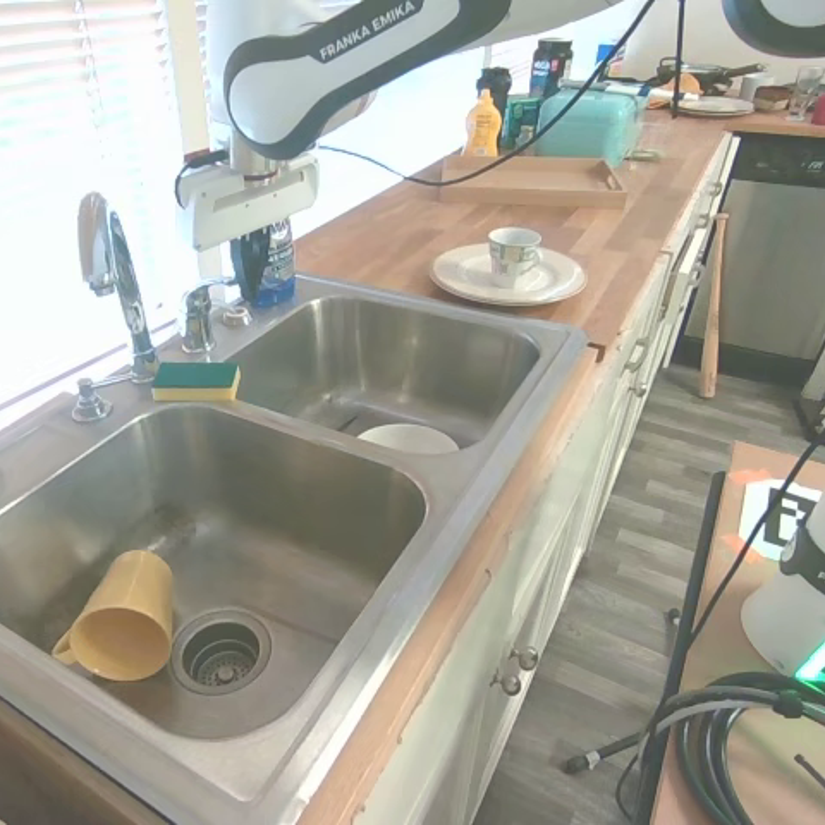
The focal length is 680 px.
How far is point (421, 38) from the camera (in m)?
0.514
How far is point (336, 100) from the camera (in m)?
0.559
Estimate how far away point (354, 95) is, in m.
0.554
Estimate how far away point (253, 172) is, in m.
0.737
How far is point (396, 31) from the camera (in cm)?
51.7
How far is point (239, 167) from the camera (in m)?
0.720
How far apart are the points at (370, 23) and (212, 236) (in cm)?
29.4
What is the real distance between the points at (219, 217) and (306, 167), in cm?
13.8
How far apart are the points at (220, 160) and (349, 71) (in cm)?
22.0
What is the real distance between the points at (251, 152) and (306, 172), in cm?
11.6
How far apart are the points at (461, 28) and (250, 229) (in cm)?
35.3
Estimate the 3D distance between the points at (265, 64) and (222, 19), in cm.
12.5
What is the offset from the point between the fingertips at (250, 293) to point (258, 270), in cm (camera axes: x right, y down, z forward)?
1.3, -2.3, -2.4
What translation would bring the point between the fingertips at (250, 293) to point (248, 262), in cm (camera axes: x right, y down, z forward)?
0.3, -2.9, -4.5
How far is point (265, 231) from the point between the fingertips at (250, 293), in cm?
8.5
